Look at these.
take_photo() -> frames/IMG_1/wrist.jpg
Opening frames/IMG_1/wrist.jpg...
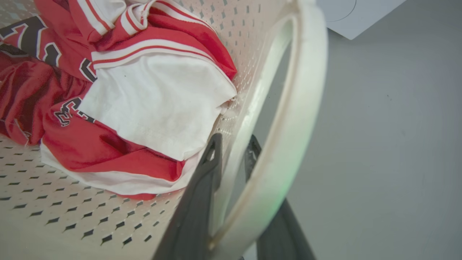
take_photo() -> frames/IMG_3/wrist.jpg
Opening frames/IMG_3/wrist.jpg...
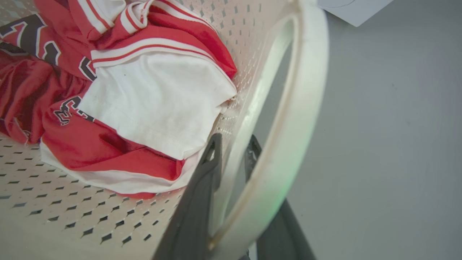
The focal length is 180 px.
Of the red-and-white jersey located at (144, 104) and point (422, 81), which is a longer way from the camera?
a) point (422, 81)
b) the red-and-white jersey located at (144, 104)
a)

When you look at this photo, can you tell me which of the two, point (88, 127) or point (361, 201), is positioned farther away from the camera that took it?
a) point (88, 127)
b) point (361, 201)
b)

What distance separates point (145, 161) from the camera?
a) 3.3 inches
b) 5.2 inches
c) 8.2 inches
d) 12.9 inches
c)

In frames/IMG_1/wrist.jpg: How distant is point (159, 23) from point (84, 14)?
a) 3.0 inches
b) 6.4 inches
a)

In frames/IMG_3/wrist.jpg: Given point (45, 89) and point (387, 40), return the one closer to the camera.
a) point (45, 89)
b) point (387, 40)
a)

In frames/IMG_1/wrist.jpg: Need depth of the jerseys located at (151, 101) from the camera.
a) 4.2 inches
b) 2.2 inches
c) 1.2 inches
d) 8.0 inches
d)

